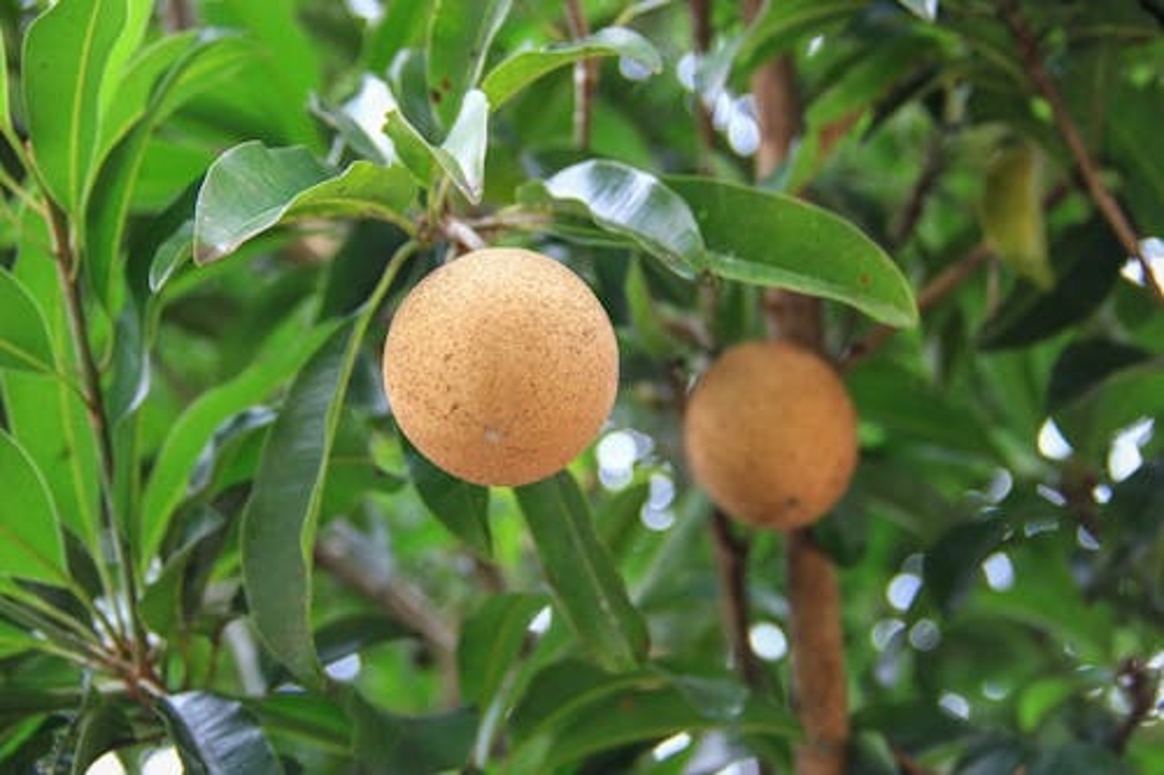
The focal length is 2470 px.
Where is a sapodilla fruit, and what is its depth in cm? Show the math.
Pixel: (501, 366)
Edges: (469, 480), (531, 252)
Size in the image = sqrt((531 - 469)^2 + (480 - 252)^2) = 236 px
Physical size ≈ 6.1 cm
Distance = focal length * physical size / size in the image = 2470 * 6.1 / 236 = 63.8 cm
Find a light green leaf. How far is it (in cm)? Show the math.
Pixel: (294, 503)
Edges: (271, 652), (368, 308)
Size in the image = sqrt((368 - 271)^2 + (652 - 308)^2) = 357 px
Physical size ≈ 9.9 cm
Distance = focal length * physical size / size in the image = 2470 * 9.9 / 357 = 68.5 cm
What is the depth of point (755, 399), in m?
0.85
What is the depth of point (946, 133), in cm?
94.8
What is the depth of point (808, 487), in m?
0.84
